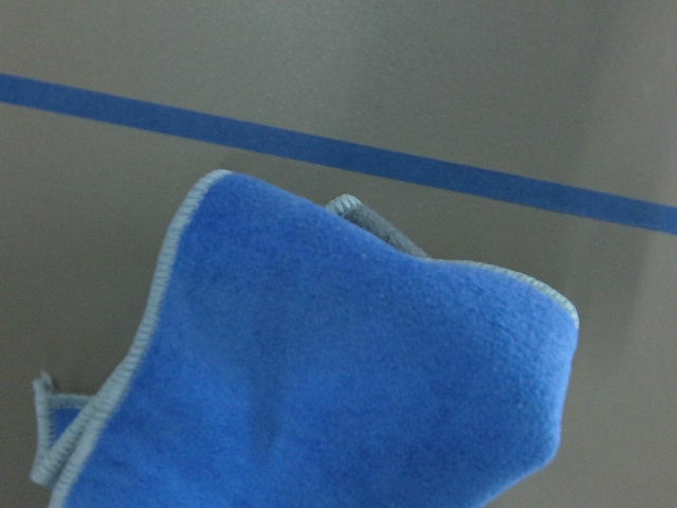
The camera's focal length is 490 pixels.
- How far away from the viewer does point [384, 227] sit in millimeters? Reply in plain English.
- Point [384, 227] is at a depth of 178 millimeters.
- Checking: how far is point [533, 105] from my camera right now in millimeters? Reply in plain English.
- Looking through the camera, point [533, 105] is about 182 millimeters away.
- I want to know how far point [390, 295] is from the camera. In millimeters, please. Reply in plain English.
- The z-distance from the camera to point [390, 295] is 145 millimeters.
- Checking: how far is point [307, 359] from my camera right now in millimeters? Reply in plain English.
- The distance between the camera and point [307, 359] comes out to 150 millimeters.
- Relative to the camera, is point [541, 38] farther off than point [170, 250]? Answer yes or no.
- yes
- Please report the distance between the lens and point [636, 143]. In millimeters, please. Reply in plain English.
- Point [636, 143] has a depth from the camera of 183 millimeters.
